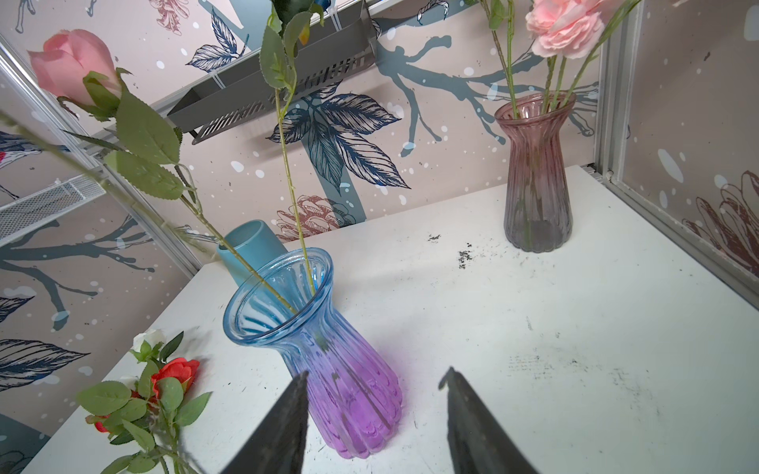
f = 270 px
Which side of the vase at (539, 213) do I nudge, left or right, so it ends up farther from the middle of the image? left
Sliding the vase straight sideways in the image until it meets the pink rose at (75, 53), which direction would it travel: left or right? left
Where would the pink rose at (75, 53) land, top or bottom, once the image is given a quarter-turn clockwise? top
